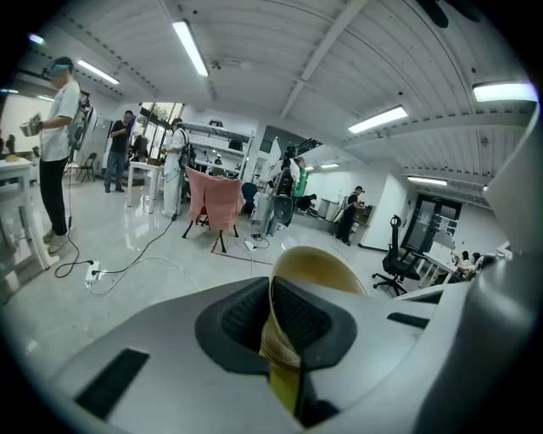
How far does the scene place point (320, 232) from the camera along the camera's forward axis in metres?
3.712

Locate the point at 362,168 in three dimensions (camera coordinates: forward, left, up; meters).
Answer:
(3.809, -3.248, 1.649)

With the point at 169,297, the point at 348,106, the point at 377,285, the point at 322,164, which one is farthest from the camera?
the point at 322,164

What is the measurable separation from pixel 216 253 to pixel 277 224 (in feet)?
4.137

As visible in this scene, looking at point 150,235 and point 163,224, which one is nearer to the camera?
point 150,235

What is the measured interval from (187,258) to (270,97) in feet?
11.555

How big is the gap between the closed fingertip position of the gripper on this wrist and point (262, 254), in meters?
1.684

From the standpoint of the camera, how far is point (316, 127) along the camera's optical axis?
3181 millimetres

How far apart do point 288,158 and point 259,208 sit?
3.594 feet

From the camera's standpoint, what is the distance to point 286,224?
2956 millimetres

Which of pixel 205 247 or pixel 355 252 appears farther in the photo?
pixel 355 252

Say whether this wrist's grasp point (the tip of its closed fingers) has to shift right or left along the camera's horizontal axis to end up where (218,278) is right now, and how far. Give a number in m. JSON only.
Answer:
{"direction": "left", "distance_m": 0.480}

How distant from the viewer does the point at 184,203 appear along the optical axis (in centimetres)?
278.3

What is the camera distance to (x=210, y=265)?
1210 millimetres

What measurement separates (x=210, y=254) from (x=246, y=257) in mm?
428

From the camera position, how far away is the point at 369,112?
1738mm

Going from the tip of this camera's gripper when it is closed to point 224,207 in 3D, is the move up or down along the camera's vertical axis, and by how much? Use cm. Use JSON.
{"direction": "up", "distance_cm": 13.8}

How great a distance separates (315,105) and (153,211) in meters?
3.845

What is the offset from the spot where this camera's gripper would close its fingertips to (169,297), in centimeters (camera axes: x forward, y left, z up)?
(60.3, 74.4, -54.9)

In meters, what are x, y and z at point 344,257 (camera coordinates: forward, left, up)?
(2.372, -1.522, -0.862)

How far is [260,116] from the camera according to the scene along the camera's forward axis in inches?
118.30

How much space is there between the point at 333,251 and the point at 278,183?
1816 millimetres

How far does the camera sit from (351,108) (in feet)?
6.135

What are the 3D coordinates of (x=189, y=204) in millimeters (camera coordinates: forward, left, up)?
(2773, 1889, 251)

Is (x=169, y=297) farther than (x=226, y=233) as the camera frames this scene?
No

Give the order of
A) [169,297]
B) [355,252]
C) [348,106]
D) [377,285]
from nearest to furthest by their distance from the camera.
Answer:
[169,297]
[377,285]
[348,106]
[355,252]

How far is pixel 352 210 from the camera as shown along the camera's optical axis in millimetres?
3484
